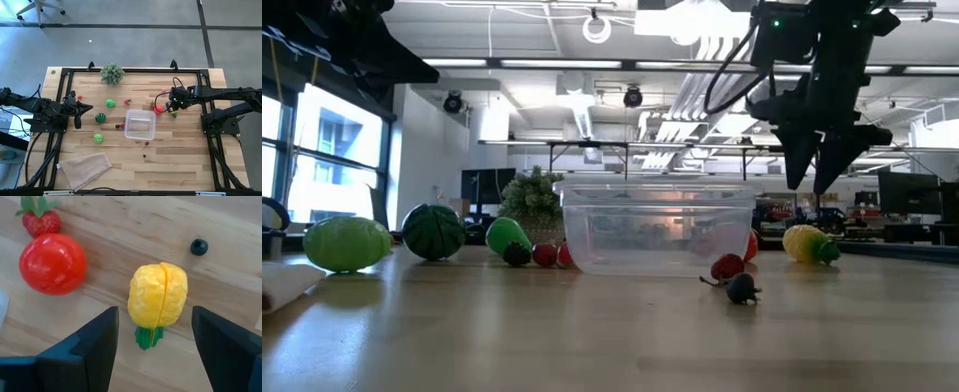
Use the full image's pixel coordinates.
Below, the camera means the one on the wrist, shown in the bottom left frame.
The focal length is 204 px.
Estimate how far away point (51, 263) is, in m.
0.160
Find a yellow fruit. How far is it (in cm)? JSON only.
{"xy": [158, 295], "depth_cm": 15.7}
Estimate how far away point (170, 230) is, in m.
0.191
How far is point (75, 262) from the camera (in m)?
0.166
